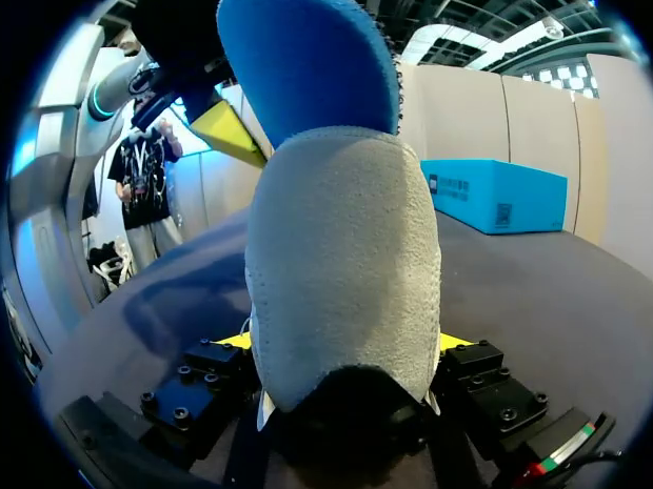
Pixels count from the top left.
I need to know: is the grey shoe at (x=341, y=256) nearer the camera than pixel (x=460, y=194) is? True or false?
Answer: True.
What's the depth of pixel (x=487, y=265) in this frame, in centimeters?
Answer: Around 22.8 centimeters.
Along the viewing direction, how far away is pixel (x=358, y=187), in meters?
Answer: Around 0.062 meters.
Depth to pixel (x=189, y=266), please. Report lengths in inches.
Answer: Around 11.9 inches.
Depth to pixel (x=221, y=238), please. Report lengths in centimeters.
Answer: Around 44.1 centimeters.
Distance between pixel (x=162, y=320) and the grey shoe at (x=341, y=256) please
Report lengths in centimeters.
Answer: Around 22.0 centimeters.
